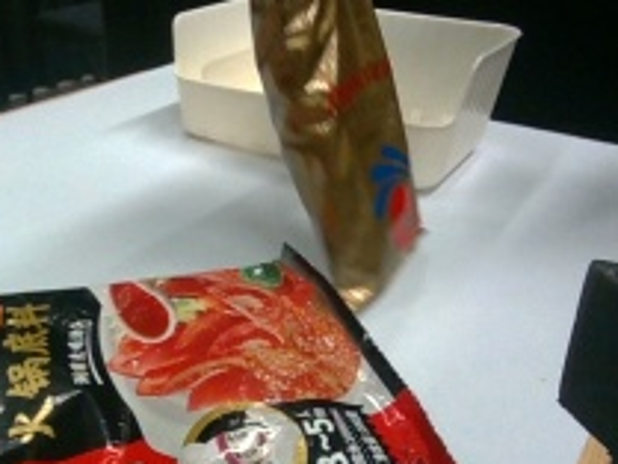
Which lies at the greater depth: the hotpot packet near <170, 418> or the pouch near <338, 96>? The pouch.
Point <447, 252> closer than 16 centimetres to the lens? No.
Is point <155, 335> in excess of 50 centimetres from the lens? No.
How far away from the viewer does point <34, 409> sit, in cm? 21.7 centimetres.
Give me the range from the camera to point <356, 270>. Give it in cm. 32.5 centimetres.
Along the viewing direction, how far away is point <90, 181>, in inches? 17.3 inches.
